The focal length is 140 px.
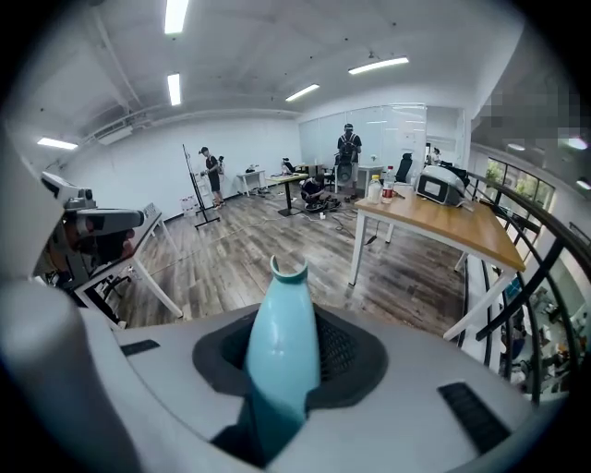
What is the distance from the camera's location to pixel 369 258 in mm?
1465

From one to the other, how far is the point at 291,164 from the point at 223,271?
5134mm

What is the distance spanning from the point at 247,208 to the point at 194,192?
6.903 feet

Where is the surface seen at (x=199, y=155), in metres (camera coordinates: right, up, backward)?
(-2.941, 2.435, -3.472)

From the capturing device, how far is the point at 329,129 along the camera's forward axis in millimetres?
3991

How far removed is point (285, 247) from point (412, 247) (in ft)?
5.496

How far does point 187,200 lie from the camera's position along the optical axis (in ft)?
11.567

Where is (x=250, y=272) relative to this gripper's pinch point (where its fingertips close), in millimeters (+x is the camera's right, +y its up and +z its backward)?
(-479, -370, -1373)

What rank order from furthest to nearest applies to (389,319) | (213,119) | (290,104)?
1. (290,104)
2. (213,119)
3. (389,319)

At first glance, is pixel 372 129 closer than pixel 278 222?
No

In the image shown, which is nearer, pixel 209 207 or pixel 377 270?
pixel 377 270

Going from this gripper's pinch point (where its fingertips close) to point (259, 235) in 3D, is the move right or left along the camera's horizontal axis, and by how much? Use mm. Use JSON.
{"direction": "left", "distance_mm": 563}

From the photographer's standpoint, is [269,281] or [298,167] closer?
[269,281]

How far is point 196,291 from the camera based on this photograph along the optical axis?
4.200 feet

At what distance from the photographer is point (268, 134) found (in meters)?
4.434

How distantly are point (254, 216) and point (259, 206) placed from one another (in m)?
0.630

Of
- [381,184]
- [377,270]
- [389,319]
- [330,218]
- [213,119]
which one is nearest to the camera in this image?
[389,319]

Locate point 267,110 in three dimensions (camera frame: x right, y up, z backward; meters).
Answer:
(-0.914, 4.163, -3.724)

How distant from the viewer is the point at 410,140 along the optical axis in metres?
2.432

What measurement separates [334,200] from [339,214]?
0.570m

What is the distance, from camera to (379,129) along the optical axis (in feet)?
9.442

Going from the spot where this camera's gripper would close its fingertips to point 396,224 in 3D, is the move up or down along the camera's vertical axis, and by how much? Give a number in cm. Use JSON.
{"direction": "up", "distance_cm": 11.3}

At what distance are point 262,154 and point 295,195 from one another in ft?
7.342

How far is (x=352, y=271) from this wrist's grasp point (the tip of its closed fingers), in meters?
1.162

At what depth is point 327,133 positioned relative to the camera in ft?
13.469

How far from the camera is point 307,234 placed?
205.1 centimetres

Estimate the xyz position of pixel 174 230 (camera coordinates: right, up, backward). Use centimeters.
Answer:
(-298.0, 10.7, -286.2)
